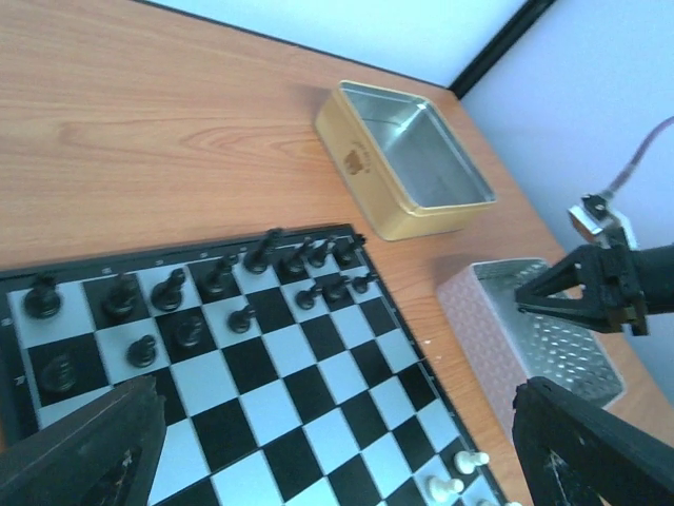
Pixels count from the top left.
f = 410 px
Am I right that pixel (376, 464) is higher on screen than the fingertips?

no

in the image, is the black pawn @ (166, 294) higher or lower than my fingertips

higher

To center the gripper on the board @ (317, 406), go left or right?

left

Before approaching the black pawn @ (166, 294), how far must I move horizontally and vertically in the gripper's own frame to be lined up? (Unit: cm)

left by 10.3 and down by 5.4

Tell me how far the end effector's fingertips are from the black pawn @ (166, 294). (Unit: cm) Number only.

18.3

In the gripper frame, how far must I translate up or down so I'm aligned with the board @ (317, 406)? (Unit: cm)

down by 13.4

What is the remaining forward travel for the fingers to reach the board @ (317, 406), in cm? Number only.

13.4

